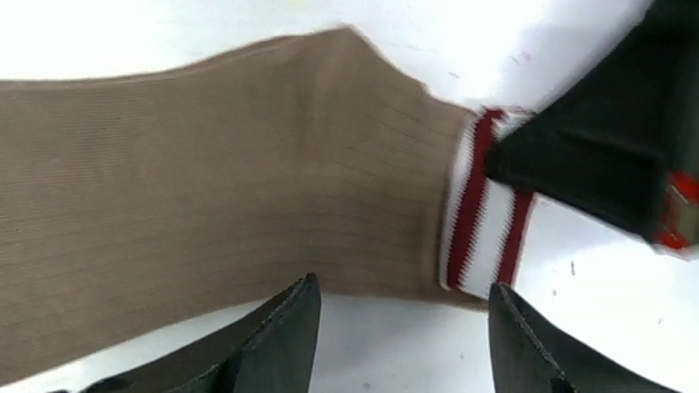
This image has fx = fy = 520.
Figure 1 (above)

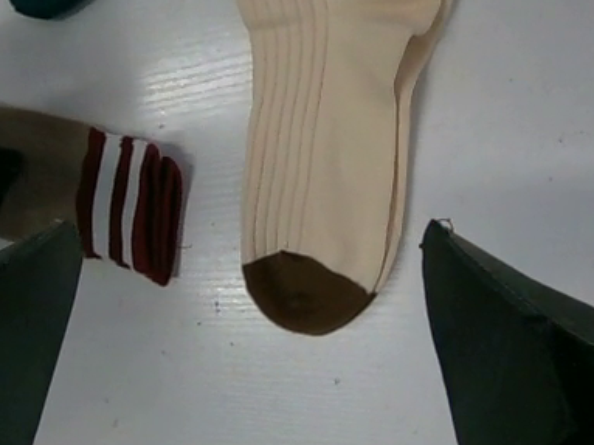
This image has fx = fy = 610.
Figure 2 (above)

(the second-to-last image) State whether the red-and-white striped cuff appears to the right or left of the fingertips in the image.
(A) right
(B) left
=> (A)
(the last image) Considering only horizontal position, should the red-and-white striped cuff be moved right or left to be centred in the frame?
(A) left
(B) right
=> (B)
